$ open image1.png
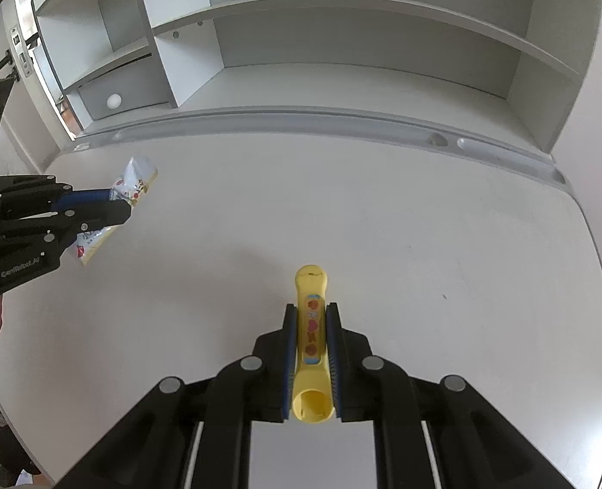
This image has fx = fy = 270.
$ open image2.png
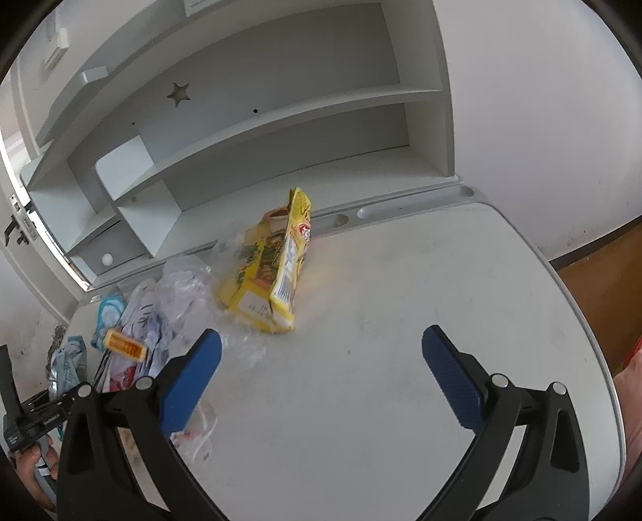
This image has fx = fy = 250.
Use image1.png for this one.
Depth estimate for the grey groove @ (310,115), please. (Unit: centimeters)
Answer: 25.4 centimeters
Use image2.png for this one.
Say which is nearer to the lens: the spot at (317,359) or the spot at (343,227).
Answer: the spot at (317,359)
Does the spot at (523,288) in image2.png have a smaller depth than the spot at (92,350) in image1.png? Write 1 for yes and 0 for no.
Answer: 0
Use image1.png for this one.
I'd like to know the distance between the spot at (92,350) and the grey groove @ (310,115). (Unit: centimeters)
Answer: 28.9 centimeters
